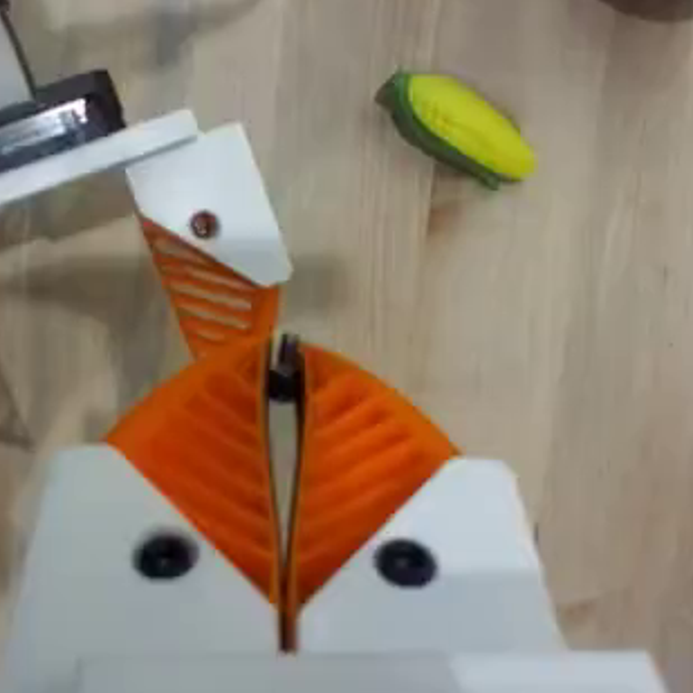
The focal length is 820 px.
Input: What's the camera depth reading for the small dark screw at (202, 223)? Use centimeters. Digits only.
Output: 26.7
Input: The length of the yellow-green vegetable is what? Use centimeters. Digits only.
Output: 9.0
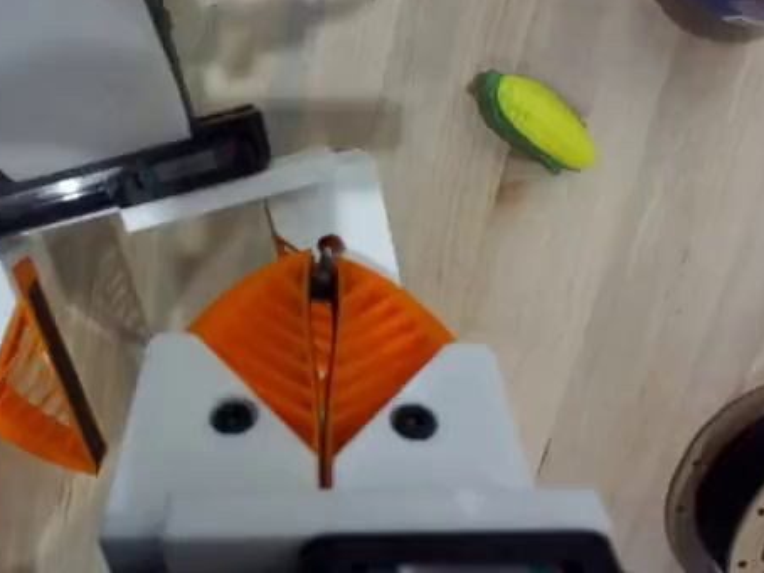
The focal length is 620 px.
Input: What's the camera depth reading for the yellow-green vegetable? Use centimeters. Digits only.
Output: 36.8
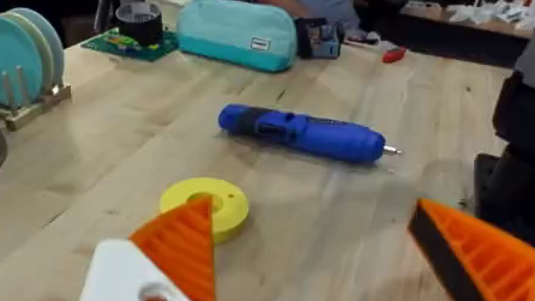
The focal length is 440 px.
Input: What's the camera depth reading for the blue screwdriver? Use centimeters. Digits only.
Output: 51.6
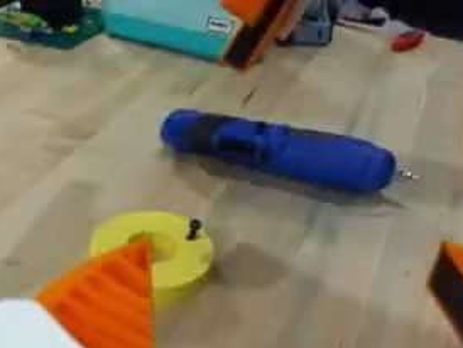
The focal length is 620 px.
Input: What's the camera depth reading for the teal box? Use centimeters. Digits only.
Output: 77.6
